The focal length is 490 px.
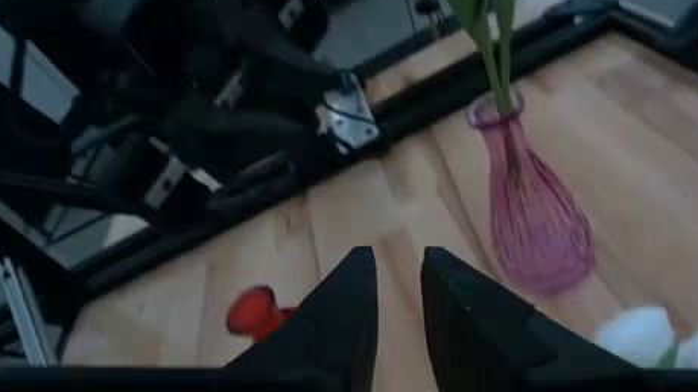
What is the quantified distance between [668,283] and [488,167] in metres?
0.185

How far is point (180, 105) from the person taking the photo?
10.83 inches

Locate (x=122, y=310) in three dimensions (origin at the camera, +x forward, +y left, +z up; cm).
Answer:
(58.2, 26.5, -13.4)

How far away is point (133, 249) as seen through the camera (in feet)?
2.093

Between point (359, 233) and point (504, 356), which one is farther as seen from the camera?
point (359, 233)

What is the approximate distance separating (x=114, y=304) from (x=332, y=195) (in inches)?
11.71

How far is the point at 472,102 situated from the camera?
0.546m

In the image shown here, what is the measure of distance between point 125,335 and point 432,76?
461mm

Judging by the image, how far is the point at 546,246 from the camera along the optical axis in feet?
1.072

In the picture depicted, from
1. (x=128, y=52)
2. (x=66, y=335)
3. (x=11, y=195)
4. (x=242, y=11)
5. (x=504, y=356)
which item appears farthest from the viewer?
(x=66, y=335)

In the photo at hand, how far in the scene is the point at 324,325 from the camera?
0.068 meters

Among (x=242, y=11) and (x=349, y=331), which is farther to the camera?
(x=242, y=11)

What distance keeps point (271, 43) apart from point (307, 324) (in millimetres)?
235

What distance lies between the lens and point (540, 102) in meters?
0.493

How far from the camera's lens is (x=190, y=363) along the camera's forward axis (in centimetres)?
46.4

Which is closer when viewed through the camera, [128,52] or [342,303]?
[342,303]

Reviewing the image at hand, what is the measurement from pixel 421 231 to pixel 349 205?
0.103m

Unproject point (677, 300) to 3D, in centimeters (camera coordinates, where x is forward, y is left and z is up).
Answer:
(30.0, -20.2, -6.4)

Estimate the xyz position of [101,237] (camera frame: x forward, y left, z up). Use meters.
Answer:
(0.700, 0.350, -0.059)

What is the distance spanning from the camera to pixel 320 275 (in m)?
0.467

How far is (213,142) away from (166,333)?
0.320m

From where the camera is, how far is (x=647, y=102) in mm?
423

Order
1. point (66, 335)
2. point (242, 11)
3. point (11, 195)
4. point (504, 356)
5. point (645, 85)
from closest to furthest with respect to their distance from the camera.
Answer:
point (504, 356) → point (242, 11) → point (645, 85) → point (11, 195) → point (66, 335)
